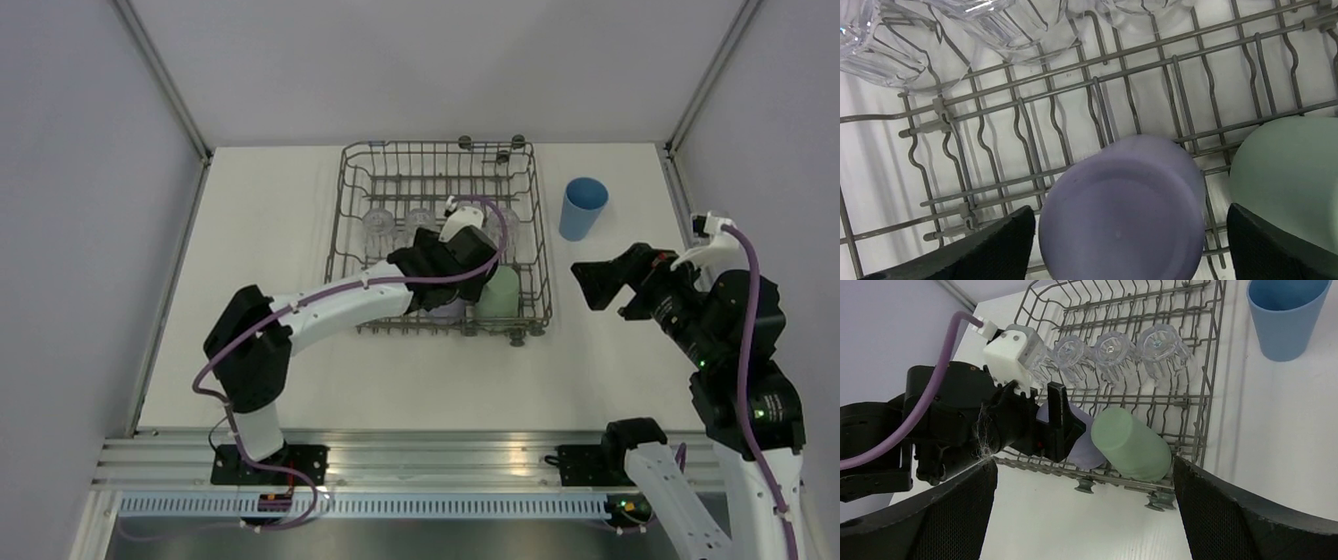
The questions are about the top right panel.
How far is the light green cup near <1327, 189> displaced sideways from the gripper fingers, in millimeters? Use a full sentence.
Centering the tool tip on the light green cup near <1327, 189> calls for a sideways translation of 70 millimeters to the right.
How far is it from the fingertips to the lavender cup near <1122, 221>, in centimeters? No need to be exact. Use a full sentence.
The distance separating the lavender cup near <1122, 221> from the fingertips is 3 centimeters.
